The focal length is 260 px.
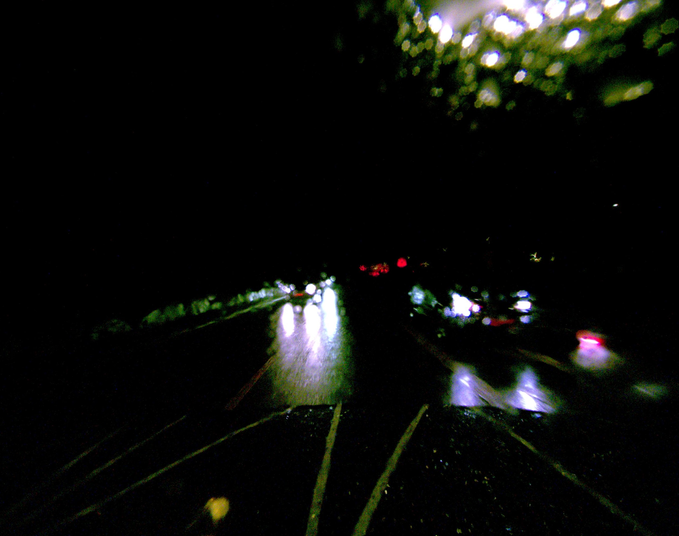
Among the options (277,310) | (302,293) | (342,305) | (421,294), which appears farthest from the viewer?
(302,293)

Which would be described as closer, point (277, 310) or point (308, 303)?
point (277, 310)

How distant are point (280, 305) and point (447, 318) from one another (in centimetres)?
1104

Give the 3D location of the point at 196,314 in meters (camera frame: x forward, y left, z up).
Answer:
(9.79, 5.52, -1.80)

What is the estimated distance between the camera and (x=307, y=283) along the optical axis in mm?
18476

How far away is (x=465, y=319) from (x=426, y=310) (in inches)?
58.2

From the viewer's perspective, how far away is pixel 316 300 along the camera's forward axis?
15.9 meters

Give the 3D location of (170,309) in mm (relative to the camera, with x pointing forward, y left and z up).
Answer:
(8472, 5628, -1370)

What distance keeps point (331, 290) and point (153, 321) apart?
784 inches

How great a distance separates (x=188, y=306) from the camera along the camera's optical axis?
9.45 m

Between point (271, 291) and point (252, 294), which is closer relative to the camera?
point (252, 294)

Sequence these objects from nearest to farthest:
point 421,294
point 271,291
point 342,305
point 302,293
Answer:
point 421,294
point 342,305
point 302,293
point 271,291

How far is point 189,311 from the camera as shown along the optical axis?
375 inches

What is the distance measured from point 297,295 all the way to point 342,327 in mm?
7388

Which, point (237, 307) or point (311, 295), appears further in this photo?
point (311, 295)

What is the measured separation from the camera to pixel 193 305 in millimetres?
9689

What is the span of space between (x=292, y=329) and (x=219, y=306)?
17.1 feet

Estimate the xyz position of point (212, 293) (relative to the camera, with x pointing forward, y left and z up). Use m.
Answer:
(11.14, 5.56, -1.14)

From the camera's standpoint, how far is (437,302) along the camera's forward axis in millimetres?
6035

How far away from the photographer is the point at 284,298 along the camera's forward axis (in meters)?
18.4

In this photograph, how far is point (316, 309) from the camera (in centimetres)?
1257

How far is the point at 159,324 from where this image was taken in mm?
7828

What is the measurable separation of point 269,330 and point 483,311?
603 centimetres
